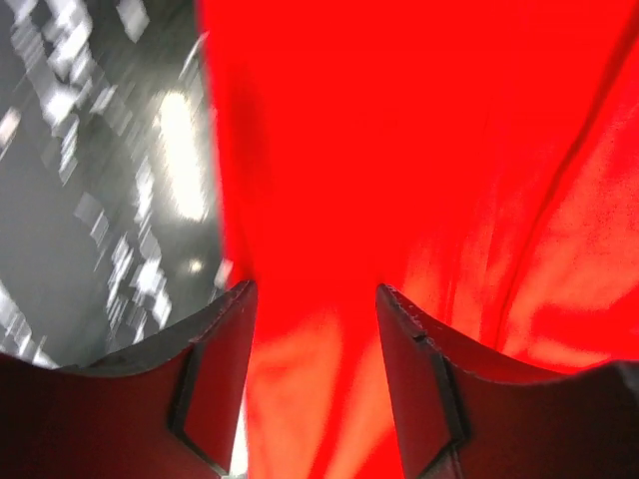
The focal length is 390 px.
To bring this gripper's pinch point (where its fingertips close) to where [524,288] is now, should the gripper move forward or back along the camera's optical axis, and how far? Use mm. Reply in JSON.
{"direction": "forward", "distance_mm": 20}

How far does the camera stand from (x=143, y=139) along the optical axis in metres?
0.135

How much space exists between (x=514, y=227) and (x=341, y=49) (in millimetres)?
96

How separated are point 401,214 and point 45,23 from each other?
0.436 ft

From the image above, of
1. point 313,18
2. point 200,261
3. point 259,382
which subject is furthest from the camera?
point 259,382

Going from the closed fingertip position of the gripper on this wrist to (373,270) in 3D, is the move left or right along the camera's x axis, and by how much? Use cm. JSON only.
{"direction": "right", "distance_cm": 2.4}

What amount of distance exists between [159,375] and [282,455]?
6.76 inches

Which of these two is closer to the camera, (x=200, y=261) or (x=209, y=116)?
(x=209, y=116)

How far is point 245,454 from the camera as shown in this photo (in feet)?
0.678

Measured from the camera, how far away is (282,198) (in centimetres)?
14.6

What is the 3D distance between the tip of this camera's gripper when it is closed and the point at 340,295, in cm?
2.0

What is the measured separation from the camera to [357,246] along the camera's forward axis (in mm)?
156

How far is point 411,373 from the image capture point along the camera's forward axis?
97 mm

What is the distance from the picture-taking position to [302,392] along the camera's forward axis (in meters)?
0.188

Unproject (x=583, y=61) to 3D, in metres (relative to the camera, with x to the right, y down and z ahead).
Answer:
(0.089, -0.062, 0.131)

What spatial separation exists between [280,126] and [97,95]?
0.200 ft

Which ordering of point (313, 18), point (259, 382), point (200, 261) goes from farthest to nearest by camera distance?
point (259, 382), point (200, 261), point (313, 18)

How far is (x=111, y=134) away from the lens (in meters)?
0.133

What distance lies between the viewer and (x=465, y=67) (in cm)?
12.9

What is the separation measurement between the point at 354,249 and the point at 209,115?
0.242ft

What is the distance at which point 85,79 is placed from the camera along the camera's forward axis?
0.125m

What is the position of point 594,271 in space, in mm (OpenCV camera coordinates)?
(120, 13, 169)

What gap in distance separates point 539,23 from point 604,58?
0.027 m

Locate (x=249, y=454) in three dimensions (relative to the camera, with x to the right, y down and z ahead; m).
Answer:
(-0.038, 0.112, 0.205)

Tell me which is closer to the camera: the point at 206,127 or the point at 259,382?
the point at 206,127

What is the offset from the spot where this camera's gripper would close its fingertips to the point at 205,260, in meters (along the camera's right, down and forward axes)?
(-0.045, -0.012, 0.007)
